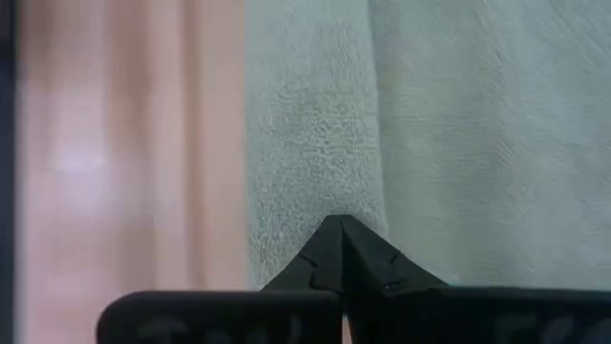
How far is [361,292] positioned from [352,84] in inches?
3.12

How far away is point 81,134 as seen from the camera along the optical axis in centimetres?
15.7

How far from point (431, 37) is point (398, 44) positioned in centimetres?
1.3

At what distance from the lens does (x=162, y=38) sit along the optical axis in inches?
5.98

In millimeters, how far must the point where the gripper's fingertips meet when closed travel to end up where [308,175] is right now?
23

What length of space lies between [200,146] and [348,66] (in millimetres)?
75

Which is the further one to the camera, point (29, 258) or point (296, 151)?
point (29, 258)

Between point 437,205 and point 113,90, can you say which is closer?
point 437,205

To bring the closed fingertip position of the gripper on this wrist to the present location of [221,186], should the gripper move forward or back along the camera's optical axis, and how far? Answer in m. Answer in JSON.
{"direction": "forward", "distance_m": 0.031}

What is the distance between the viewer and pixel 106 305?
0.147 metres

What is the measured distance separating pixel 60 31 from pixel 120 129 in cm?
6.9

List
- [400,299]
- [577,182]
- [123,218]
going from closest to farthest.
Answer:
1. [400,299]
2. [577,182]
3. [123,218]

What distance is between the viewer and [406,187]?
0.387 ft

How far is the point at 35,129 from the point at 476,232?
21.7cm

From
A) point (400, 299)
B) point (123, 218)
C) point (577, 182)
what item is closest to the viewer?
point (400, 299)

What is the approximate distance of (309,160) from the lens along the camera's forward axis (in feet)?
0.396

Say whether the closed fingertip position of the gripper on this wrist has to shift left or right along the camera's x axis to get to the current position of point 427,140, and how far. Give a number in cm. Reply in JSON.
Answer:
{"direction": "right", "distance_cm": 3.6}

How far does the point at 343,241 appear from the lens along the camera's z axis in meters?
0.085

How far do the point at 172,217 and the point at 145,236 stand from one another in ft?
0.054

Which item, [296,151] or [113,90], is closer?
[296,151]

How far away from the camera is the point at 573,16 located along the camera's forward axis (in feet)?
0.370

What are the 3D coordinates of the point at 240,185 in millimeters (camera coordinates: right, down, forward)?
(-30, 5, 138)

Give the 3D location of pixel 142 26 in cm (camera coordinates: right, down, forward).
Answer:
(-8.3, -7.4, 15.5)

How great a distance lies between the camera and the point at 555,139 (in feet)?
0.366

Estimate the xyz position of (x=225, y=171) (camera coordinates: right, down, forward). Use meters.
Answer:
(-0.036, -0.001, 0.140)

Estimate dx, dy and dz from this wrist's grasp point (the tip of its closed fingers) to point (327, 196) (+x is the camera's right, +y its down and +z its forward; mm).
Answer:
(-2, -10, 9)

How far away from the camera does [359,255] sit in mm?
75
